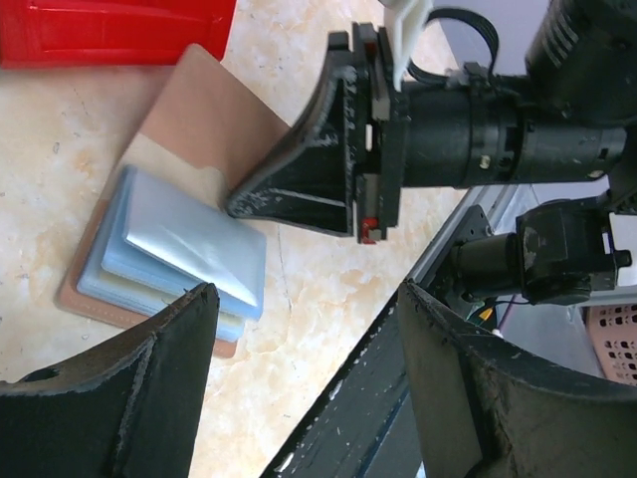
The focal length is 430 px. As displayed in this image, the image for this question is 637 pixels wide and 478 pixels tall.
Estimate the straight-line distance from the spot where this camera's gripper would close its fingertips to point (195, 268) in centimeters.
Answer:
10.5

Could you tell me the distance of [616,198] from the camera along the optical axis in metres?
0.228

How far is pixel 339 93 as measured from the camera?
19.3 centimetres

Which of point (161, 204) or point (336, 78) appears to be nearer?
point (336, 78)

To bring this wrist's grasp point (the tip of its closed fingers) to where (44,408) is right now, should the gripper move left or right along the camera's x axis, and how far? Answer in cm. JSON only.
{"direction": "left", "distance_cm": 2.9}

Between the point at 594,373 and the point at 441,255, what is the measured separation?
0.506m

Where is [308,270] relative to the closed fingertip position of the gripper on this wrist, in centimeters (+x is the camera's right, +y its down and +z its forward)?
(-0.4, 0.4, 17.2)

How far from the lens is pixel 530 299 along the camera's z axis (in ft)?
1.305

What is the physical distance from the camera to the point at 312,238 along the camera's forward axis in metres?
0.331

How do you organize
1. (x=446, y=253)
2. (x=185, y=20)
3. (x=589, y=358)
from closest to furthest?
(x=185, y=20)
(x=446, y=253)
(x=589, y=358)

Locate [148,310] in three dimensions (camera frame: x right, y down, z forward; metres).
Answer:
(-0.090, 0.038, 0.225)

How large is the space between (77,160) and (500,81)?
0.215m

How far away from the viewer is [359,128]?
203mm

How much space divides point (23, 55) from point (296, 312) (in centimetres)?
21.4

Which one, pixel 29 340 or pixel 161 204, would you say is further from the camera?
pixel 161 204

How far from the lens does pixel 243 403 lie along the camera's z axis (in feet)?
0.861

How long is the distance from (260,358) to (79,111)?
179 millimetres

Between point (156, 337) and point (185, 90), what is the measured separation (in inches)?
7.28

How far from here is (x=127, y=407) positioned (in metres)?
0.074

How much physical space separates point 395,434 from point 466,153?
0.243 m

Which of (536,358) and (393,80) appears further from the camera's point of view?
(393,80)

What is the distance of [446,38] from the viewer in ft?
1.903

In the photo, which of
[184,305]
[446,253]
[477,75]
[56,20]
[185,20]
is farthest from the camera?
[446,253]

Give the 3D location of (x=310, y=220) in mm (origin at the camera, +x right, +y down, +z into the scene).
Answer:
(-5, -11, 262)

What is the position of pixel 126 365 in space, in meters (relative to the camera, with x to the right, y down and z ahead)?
(-0.035, 0.023, 0.078)

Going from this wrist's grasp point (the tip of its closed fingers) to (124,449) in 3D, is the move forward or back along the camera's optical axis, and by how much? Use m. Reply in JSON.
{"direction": "back", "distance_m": 0.076}

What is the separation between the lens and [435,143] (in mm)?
207
